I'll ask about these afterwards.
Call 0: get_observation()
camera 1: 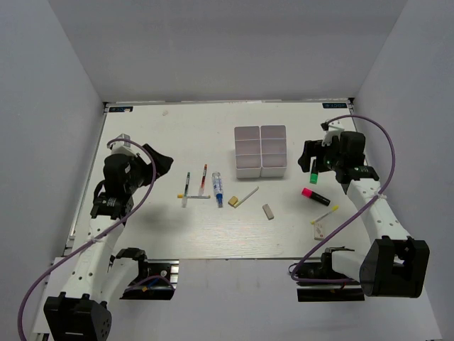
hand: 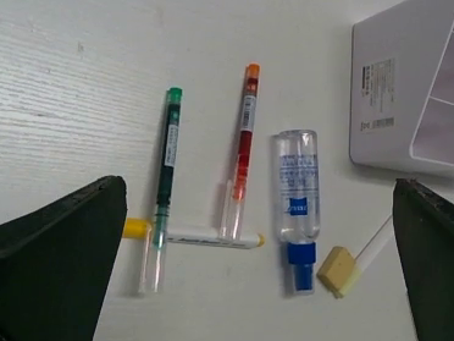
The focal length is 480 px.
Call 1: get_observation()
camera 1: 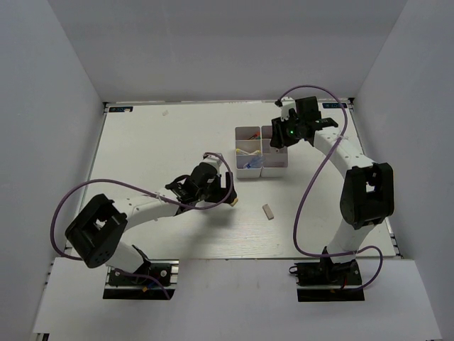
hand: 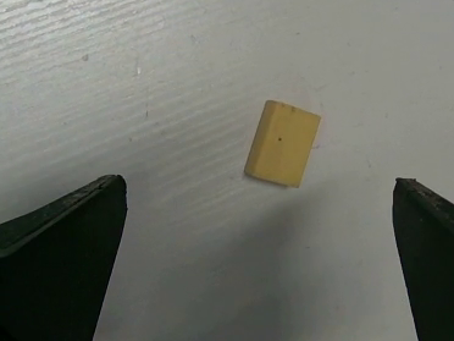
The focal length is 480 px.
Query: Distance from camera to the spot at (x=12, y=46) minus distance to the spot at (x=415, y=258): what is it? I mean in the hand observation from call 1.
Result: 5.2 cm
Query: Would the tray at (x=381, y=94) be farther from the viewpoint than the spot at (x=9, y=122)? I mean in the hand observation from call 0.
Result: Yes
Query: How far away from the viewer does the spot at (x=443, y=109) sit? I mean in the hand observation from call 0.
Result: 40.1 cm
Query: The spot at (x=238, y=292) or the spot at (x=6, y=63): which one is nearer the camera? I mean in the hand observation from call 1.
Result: The spot at (x=6, y=63)
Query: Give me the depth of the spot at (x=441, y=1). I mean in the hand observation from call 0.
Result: 36.7 cm
